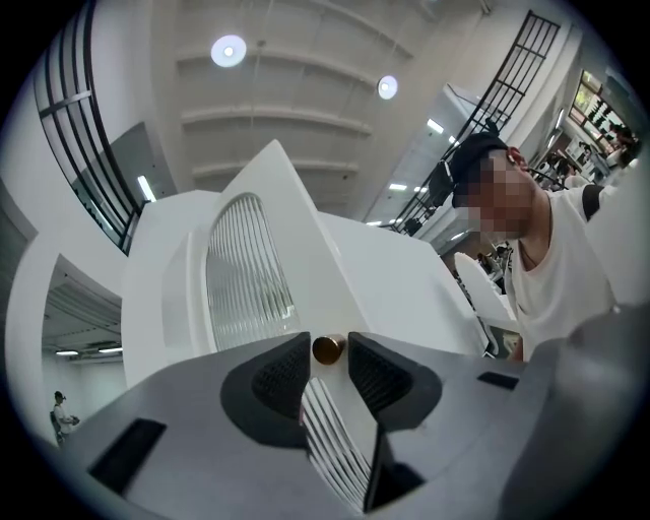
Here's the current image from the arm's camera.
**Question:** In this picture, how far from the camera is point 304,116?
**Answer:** That's 126 in.

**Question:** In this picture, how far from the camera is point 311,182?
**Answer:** That's 193 in.

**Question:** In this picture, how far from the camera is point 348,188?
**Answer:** That's 221 in.

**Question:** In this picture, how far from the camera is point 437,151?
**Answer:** That's 159 in.

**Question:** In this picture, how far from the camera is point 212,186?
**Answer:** That's 142 in.

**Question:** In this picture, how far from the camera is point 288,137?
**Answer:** That's 141 in.

